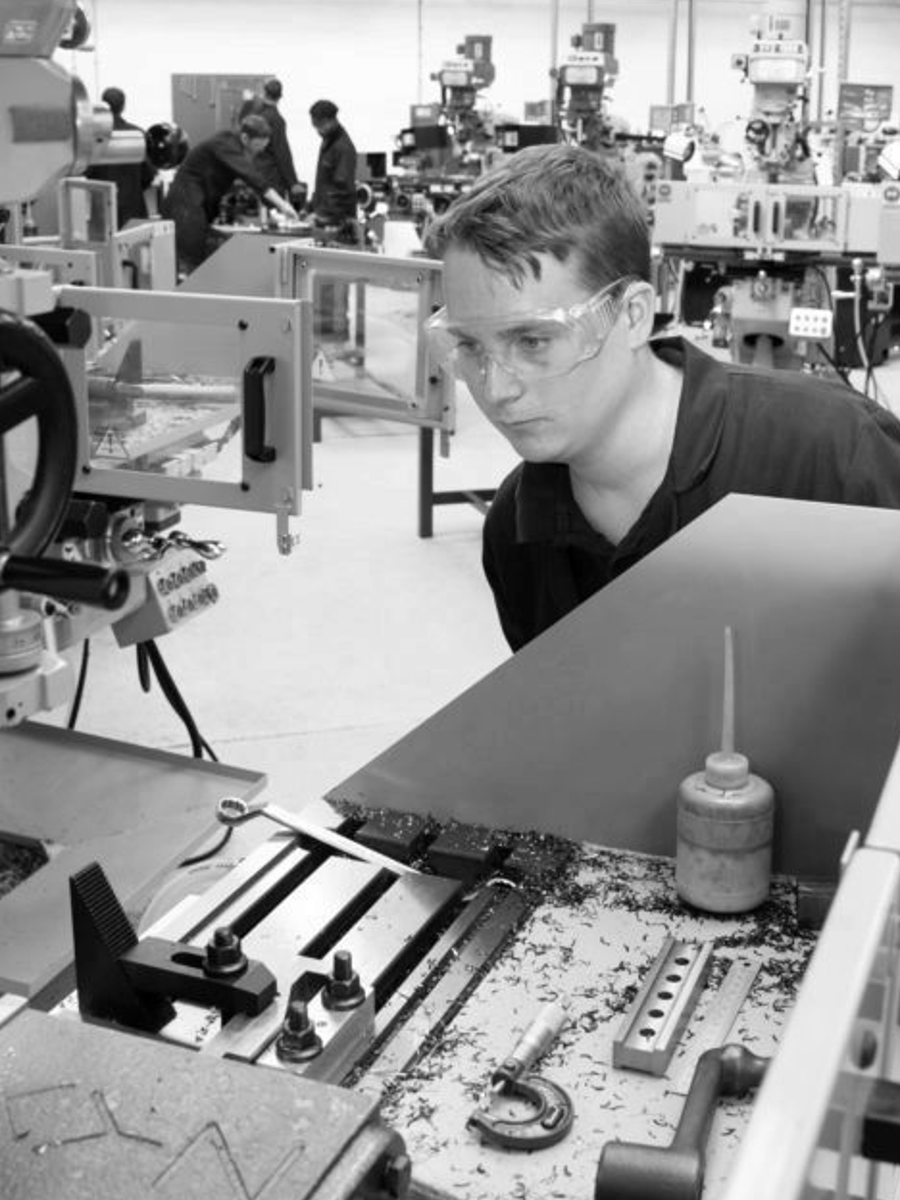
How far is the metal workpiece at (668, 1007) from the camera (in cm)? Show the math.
Opposite edges: (691, 941), (634, 1073)
True size ≈ 10.0 cm
Size in pixels = √((691 − 634)² + (1073 − 941)²) = 144 px
Focal length ≈ 1500 px
Depth = focal length × true size ÷ size in pixels = 1500 × 10.0 ÷ 144 = 104.2 cm
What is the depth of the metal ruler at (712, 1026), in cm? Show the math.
Opposite edges: (757, 960), (673, 1094)
True size ≈ 11.0 cm
Size in pixels = √((757 − 673)² + (1094 − 960)²) = 158 px
Depth = focal length × true size ÷ size in pixels = 1500 × 11.0 ÷ 158 = 104.4 cm
